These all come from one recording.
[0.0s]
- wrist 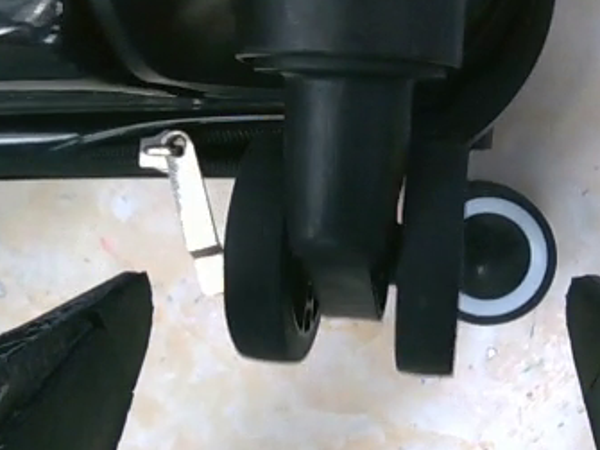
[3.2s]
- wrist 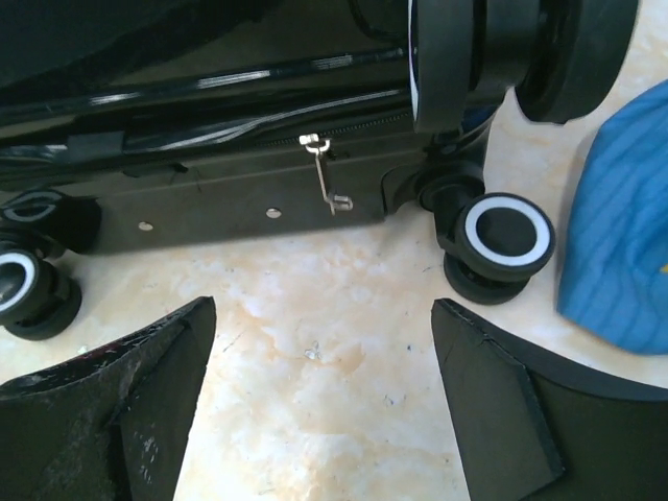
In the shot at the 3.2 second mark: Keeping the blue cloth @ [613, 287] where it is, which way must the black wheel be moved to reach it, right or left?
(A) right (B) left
A

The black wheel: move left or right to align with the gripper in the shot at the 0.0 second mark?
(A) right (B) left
B

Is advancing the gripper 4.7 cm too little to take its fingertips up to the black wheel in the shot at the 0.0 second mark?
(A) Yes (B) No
A

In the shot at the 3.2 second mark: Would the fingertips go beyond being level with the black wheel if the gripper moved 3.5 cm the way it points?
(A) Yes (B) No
B

